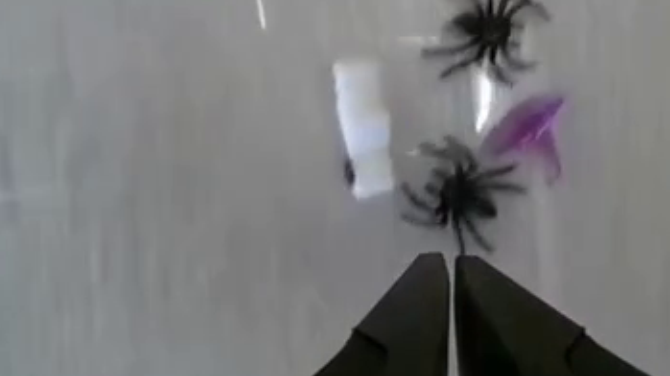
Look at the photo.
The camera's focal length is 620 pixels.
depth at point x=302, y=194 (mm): 166
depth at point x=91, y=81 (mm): 161
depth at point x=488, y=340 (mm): 79
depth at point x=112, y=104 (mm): 162
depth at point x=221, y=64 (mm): 162
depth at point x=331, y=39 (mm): 162
